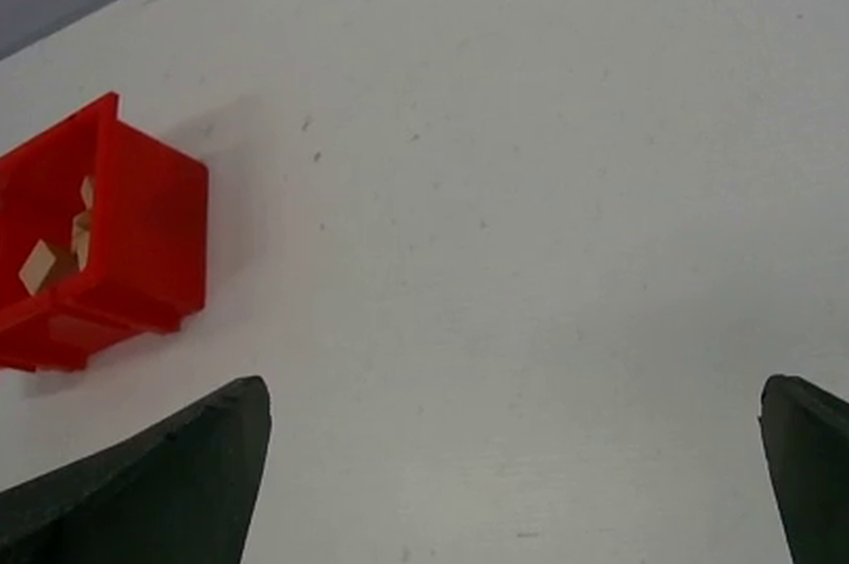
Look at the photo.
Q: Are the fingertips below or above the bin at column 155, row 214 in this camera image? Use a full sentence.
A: In the camera image, the fingertips are below the bin at column 155, row 214.
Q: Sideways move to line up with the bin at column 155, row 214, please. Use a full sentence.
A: Lining my fingers up with the bin takes a sideways move of 21.3cm to the left.
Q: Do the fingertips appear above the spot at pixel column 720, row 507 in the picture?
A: Yes.
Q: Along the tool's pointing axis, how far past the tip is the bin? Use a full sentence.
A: The approach-axis offset between the TCP and the bin is 24.8cm.
